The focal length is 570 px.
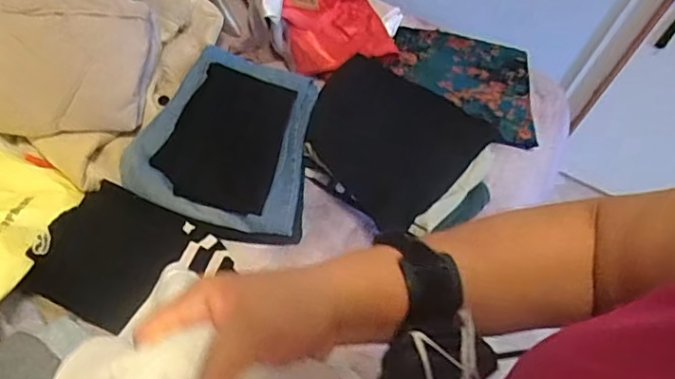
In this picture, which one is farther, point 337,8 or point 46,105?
point 337,8

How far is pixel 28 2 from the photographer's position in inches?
34.30

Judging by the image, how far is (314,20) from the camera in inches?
45.15

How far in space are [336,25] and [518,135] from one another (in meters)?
0.423

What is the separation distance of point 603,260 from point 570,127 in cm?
116.8

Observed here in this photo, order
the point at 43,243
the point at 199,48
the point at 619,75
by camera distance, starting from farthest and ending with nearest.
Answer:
the point at 619,75 > the point at 199,48 > the point at 43,243

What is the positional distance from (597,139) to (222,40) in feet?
3.071

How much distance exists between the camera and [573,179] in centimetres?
156.9

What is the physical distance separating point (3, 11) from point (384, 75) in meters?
0.672

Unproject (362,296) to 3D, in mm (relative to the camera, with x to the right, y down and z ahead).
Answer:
(13, 61, 333)

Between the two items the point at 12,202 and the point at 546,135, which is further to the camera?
the point at 546,135

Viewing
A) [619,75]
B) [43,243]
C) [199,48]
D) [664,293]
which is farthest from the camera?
[619,75]

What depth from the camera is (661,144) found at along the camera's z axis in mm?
1493

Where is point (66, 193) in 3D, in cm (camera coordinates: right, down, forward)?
(-44.7, 0.7, 90.6)

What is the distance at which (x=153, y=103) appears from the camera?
101.6 centimetres

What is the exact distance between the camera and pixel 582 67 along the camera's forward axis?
134.3 centimetres

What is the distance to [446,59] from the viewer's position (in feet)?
4.057

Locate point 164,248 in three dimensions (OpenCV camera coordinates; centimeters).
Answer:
(-26.9, 9.1, 87.2)

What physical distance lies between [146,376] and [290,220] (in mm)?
653

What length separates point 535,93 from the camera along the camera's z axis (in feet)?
4.077

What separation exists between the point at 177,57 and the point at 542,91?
0.761 m

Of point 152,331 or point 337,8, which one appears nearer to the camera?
point 152,331

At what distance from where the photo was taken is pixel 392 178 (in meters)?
1.015
